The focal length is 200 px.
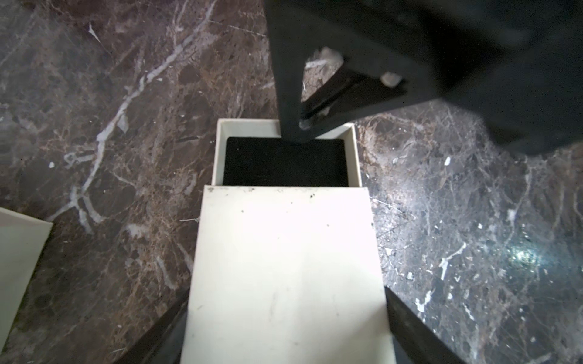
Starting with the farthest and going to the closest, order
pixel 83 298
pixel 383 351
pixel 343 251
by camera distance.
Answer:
pixel 83 298 > pixel 343 251 > pixel 383 351

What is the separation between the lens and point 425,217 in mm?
151

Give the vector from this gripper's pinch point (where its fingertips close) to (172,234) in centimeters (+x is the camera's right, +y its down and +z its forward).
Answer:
(-8.1, -1.6, 4.7)

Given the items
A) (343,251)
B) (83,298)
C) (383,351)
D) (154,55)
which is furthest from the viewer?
(154,55)

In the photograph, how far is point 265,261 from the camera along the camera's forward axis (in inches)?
3.31

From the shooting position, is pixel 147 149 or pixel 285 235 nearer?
pixel 285 235

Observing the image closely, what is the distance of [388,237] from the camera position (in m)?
0.148

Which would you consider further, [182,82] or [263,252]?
[182,82]

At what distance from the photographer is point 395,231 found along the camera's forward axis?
0.149 meters

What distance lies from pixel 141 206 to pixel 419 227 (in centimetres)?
20.1

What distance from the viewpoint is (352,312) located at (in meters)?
0.080

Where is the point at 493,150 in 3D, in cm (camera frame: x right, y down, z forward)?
(16.2, -2.4, 16.1)

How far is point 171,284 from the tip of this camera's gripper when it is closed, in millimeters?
91

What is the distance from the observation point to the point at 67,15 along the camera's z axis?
6.44 inches

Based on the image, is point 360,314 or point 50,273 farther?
point 50,273

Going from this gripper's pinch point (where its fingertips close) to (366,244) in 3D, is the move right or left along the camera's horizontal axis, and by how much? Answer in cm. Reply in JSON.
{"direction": "right", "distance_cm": 3.3}

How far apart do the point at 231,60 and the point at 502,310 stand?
0.265 metres

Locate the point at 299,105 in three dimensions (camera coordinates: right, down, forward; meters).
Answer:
(0.005, -0.029, 0.082)

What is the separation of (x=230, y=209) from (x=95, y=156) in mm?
132

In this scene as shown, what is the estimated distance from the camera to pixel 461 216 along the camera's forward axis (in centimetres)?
15.2

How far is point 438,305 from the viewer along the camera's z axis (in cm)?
14.3

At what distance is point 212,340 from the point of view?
0.242 feet

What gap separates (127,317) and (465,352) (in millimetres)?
230

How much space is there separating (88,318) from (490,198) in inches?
11.63

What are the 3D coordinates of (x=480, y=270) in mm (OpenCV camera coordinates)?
(139, 60, 147)

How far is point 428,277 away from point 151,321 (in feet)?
0.629

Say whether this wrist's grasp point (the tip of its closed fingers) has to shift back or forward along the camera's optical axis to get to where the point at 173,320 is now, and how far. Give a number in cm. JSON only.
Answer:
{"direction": "back", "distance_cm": 2.6}
